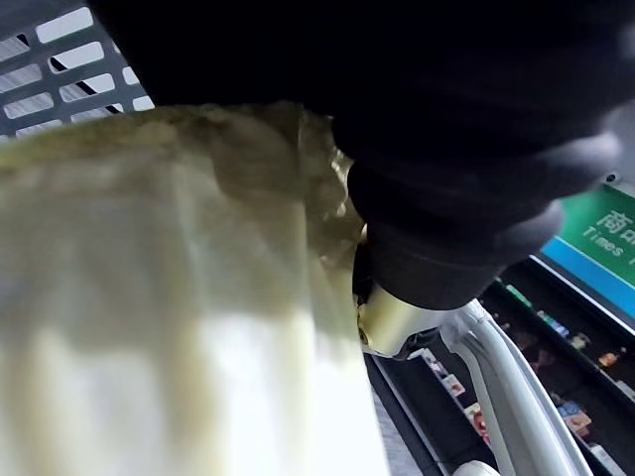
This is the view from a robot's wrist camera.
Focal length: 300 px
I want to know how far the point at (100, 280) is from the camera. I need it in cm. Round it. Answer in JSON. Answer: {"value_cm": 10}
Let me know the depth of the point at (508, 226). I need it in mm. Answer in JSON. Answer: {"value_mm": 93}
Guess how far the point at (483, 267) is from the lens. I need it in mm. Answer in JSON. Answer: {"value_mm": 84}
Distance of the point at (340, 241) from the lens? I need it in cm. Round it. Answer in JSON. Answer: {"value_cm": 10}
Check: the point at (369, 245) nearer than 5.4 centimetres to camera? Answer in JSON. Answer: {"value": false}
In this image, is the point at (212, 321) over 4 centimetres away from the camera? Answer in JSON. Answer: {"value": true}
